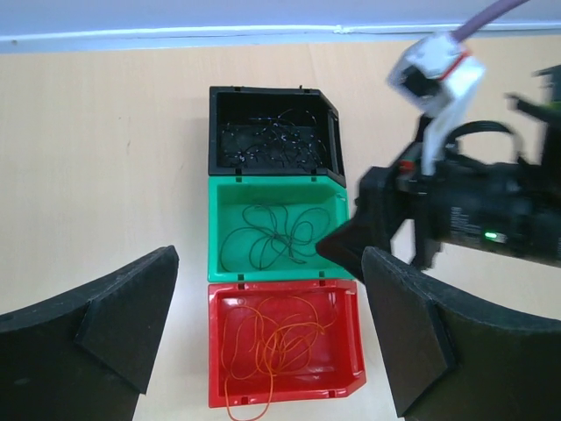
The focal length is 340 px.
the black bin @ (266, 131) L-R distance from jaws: Left by 2 cm
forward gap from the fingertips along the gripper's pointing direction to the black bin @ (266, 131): 33 cm
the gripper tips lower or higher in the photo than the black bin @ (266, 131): Lower
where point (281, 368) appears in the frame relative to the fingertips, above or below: Below
